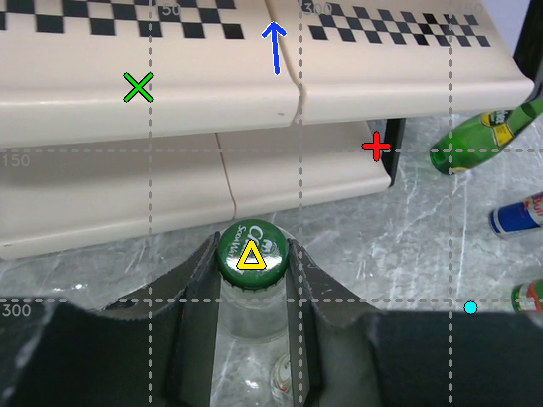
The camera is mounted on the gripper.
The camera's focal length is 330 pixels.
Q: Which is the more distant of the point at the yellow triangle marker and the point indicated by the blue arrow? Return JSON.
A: {"result": "point indicated by the blue arrow"}
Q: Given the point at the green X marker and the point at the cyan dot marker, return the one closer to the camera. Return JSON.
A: {"result": "point at the green X marker"}
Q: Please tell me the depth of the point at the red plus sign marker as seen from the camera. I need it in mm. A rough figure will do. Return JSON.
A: {"result_mm": 482}
